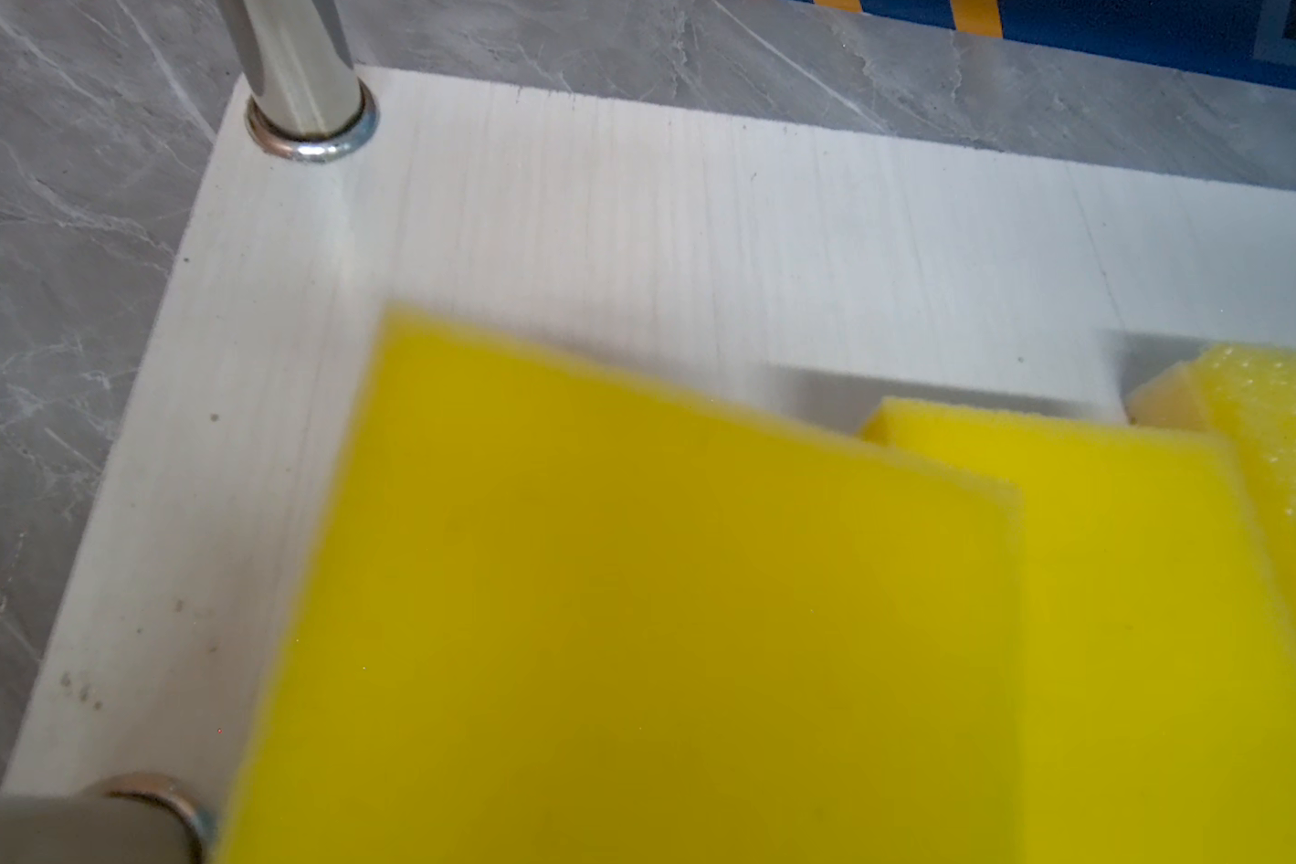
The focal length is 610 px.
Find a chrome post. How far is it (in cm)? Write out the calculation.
Location: (310, 110)
Endpoints: (246, 75), (348, 50)
Span in the image = √((348 − 246)² + (75 − 50)²) = 105 px
True span ≈ 2.3 cm
Distance = focal length × true span ÷ span in the image = 610 × 2.3 ÷ 105 = 13.4 cm
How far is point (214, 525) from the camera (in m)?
0.116
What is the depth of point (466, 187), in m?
0.152
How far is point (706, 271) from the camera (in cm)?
15.2
